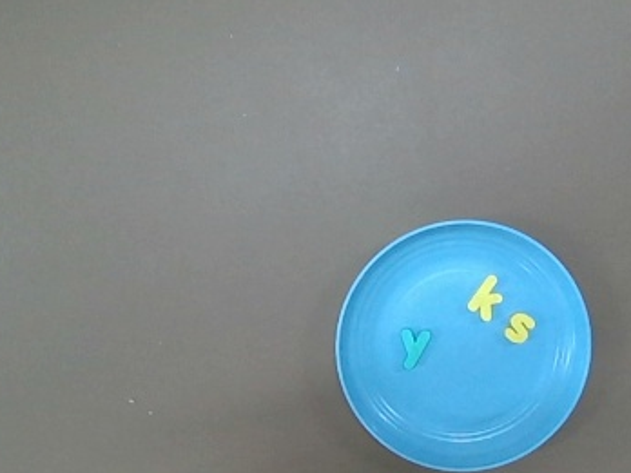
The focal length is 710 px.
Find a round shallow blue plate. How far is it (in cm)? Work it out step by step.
Location: (465, 334)
Edge pixels: (336, 346), (590, 346)
Size in pixels = 590 - 336 = 254 px
Physical size ≈ 19.6 cm
Distance = focal length · physical size / size in pixels = 710 · 19.6 / 254 = 54.8 cm
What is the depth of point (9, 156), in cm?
55.3
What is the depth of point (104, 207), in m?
0.557
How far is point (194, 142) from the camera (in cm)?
55.2
